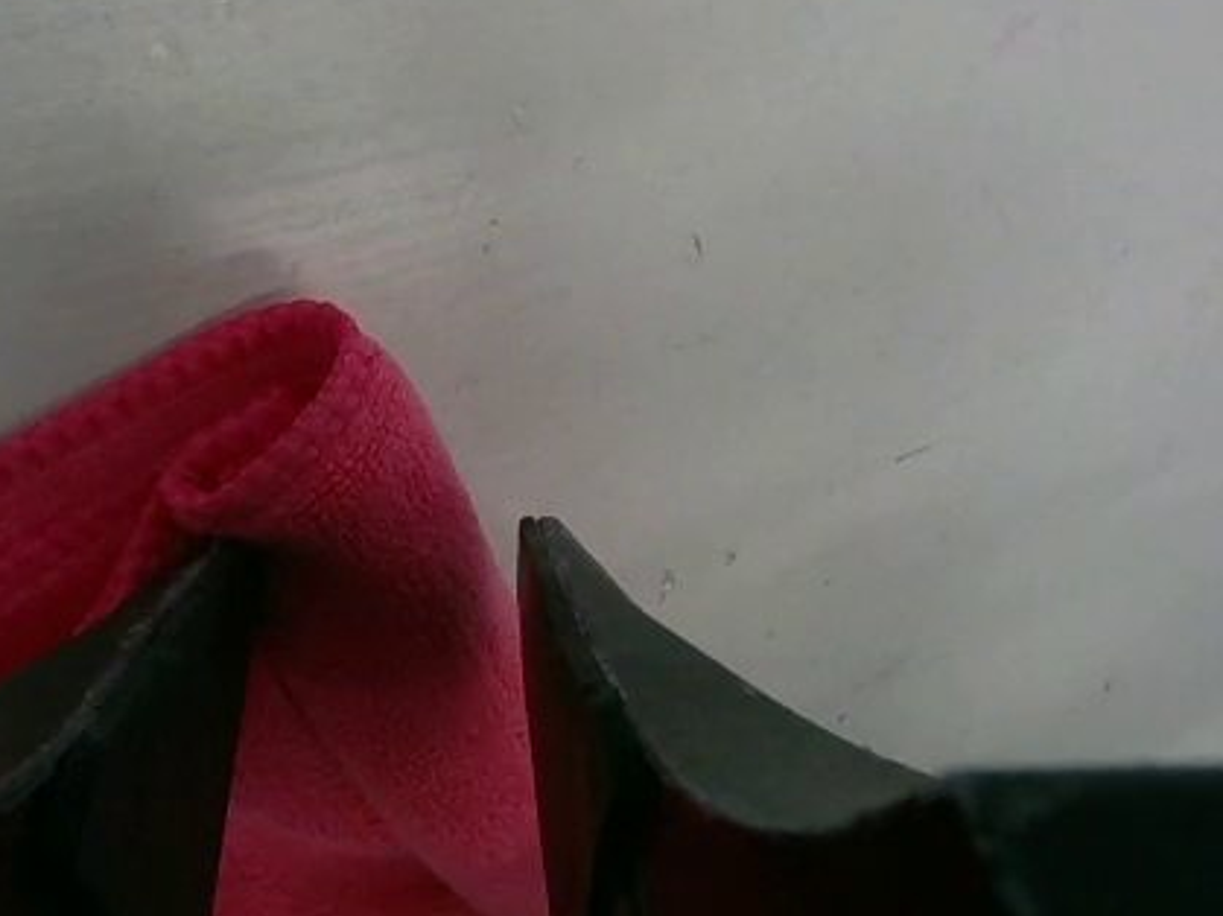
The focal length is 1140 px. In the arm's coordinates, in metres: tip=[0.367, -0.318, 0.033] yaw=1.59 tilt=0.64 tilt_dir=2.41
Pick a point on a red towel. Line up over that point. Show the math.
Red towel: at (383, 856)
Spot straight below the gripper: (388, 529)
Gap right in the image ≈ 0.000 m
Gap up in the image ≈ -0.060 m
Image right, in the arm's axes = (cos(yaw), sin(yaw)) = (cos(1.59), sin(1.59)) = (-0.019, 1.000)
Image up, in the arm's axes = (-sin(yaw), cos(yaw)) = (-1.000, -0.019)
Move = gap right · image right + gap up · image up = 0.000 · (-0.019, 1.000) + (-0.060) · (-1.000, -0.019) = (0.060, 0.001) m
Target = tip + move = (0.367, -0.318) + (0.060, 0.001) = (0.427, -0.317) m
Distance to move = √(0.060² + 0.001²) = 0.060 m
Lined up already (within 0.02 m)? 0.060 ≥ 0.02, so no
